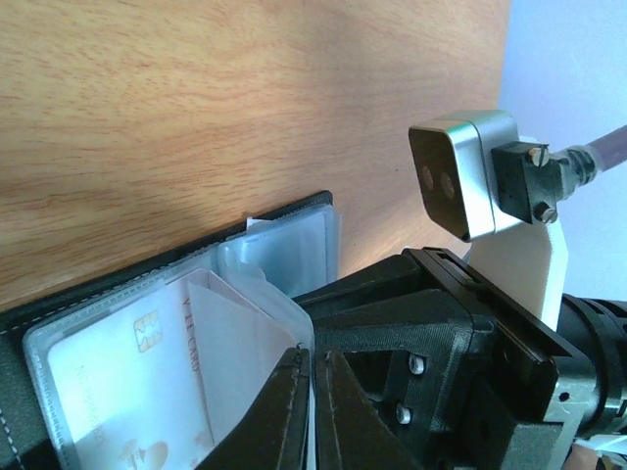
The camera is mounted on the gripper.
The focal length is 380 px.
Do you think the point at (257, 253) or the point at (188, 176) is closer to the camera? The point at (188, 176), I think.
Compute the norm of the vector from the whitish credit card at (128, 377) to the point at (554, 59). 26.0 inches
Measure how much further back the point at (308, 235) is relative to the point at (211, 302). Approximately 2.0 inches.
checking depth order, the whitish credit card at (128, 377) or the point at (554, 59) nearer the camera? Going with the whitish credit card at (128, 377).
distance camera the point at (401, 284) 6.3 inches or so.
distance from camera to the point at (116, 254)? Roughly 4.4 inches.
